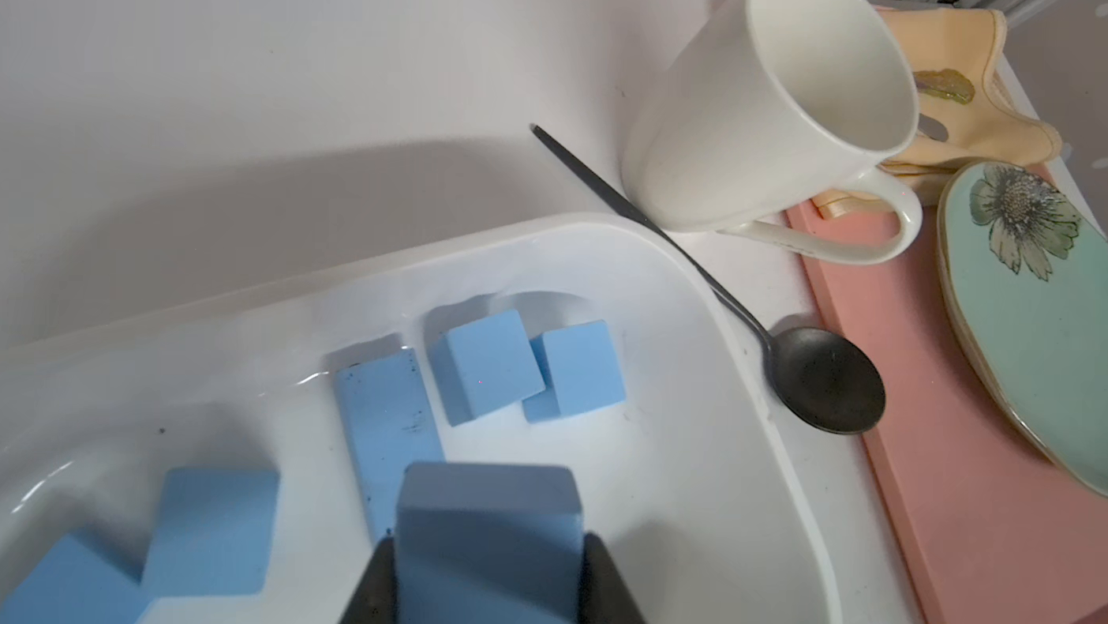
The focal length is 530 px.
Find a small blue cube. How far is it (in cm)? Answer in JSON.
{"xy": [485, 368], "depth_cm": 18.6}
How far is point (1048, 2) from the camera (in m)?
0.48
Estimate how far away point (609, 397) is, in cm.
19.8
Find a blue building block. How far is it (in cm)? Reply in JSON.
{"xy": [491, 522], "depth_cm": 8.0}
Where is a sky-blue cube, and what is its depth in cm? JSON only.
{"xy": [575, 351], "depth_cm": 19.9}
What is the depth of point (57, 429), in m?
0.14
